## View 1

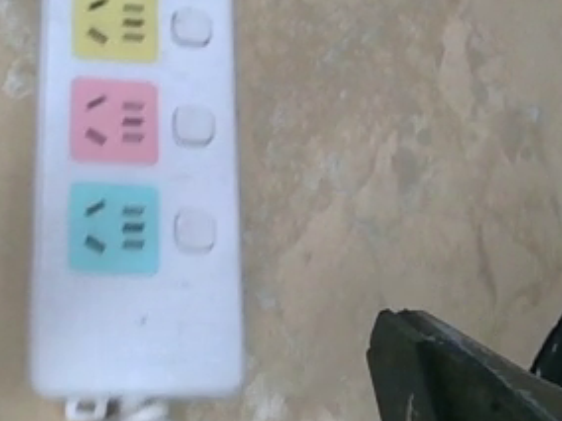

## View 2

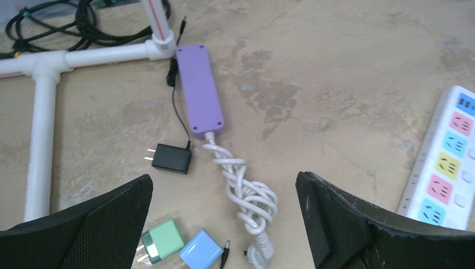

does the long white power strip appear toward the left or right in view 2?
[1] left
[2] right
2
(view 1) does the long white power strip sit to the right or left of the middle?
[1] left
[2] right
1
